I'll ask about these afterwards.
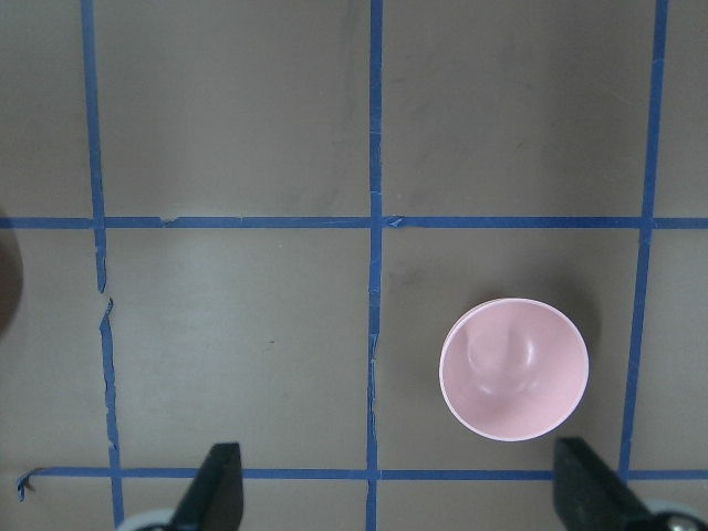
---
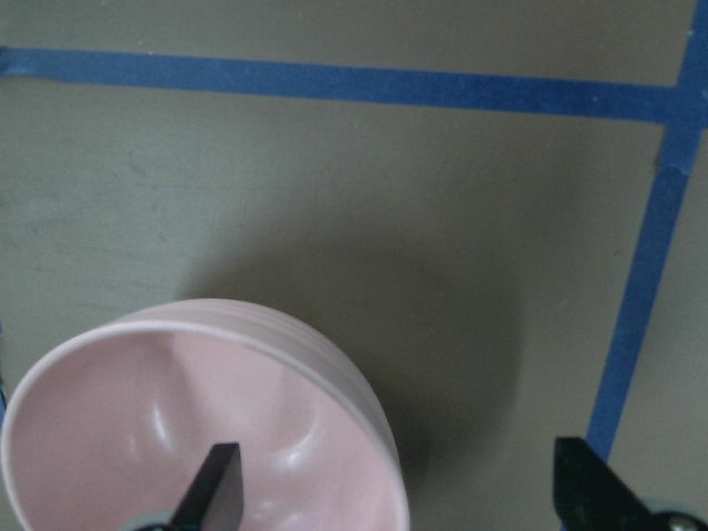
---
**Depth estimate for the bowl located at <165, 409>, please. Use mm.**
The depth at the bowl located at <165, 409> is 198mm.

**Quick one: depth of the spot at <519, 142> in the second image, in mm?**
From where the picture was taken, the spot at <519, 142> in the second image is about 155mm away.

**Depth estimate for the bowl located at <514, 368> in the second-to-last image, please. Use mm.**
As far as I can tell, the bowl located at <514, 368> in the second-to-last image is 467mm from the camera.

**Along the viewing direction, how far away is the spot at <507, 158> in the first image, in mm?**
Relative to the camera, the spot at <507, 158> in the first image sits at a depth of 441mm.

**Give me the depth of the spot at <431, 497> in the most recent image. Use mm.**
The distance from the camera to the spot at <431, 497> in the most recent image is 204mm.

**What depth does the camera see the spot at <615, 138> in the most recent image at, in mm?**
The z-distance from the camera to the spot at <615, 138> in the most recent image is 151mm.

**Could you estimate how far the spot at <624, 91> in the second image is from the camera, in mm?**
The estimated depth of the spot at <624, 91> in the second image from the camera is 147mm.

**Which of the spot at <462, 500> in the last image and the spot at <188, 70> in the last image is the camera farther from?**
Checking the spot at <462, 500> in the last image against the spot at <188, 70> in the last image, the farther from the camera turns out to be the spot at <462, 500> in the last image.

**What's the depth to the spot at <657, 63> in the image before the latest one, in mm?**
The distance from the camera to the spot at <657, 63> in the image before the latest one is 428mm.

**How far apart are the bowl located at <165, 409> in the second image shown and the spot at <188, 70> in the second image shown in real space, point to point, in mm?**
The real-world distance between the bowl located at <165, 409> in the second image shown and the spot at <188, 70> in the second image shown is approximately 125mm.

